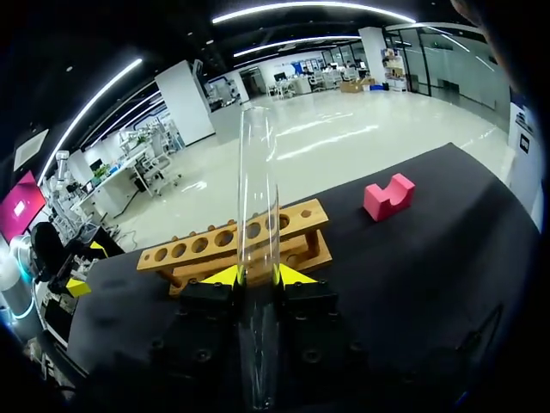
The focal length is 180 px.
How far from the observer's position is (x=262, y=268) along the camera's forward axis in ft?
0.308

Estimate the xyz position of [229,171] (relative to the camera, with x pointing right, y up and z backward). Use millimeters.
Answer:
(-475, 403, -2510)

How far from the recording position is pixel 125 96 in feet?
10.920

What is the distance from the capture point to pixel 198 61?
3.699 m

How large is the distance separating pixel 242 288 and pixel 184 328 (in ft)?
0.132

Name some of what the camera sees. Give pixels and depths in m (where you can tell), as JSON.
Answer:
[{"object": "rack", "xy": [232, 241], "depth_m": 0.176}, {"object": "pink block", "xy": [388, 196], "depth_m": 0.209}, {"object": "clear glass test tube", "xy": [258, 258]}]

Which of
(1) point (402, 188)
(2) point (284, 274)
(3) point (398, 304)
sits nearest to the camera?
(2) point (284, 274)

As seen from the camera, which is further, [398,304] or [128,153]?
[128,153]

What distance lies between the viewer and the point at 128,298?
0.242 m

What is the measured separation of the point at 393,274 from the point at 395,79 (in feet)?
20.725

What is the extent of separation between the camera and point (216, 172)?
2.634 m

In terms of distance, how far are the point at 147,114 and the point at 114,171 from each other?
3.001m

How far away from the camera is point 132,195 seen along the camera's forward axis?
3183 mm

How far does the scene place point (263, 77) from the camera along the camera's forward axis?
5.344m

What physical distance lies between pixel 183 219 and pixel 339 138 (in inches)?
92.20

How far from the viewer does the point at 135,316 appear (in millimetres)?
207

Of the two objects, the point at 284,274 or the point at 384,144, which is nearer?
the point at 284,274

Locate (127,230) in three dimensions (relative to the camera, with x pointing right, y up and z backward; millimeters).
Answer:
(-2074, -456, -2177)
